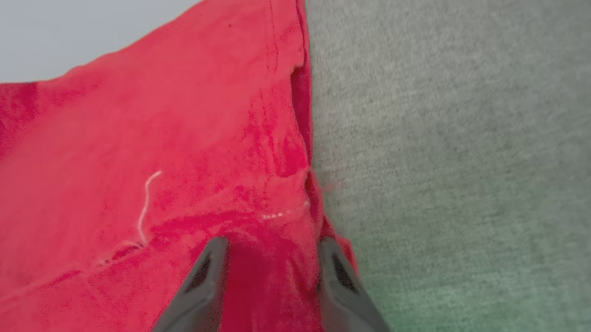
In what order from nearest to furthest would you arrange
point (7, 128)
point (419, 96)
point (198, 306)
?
point (198, 306)
point (419, 96)
point (7, 128)

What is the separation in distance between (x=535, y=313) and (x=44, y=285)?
7.52 inches

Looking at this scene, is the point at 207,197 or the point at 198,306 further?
the point at 207,197

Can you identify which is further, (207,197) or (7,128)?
(7,128)

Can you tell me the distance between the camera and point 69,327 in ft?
0.416

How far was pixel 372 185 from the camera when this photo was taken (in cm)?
11.5

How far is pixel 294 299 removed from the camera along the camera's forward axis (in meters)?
0.100

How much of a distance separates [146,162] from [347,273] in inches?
4.59

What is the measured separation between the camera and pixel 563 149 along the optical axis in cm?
10.0

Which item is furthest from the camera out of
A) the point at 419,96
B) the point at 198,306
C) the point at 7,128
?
the point at 7,128

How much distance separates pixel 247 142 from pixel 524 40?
106mm

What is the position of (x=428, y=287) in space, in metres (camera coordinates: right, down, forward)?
(0.038, 0.035, 0.095)

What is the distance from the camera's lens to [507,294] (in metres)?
0.088

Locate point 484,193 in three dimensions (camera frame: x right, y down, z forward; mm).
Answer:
(56, 8, 102)

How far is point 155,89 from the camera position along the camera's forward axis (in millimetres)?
188

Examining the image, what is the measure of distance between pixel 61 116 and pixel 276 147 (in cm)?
18.5

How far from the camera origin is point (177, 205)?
0.452 ft

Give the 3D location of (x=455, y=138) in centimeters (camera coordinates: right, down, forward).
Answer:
(5.2, -0.9, 11.3)

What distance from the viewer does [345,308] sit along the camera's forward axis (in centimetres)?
7.6

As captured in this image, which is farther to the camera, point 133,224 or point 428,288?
point 133,224

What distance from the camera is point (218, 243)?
0.324ft

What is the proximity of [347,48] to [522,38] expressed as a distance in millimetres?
64
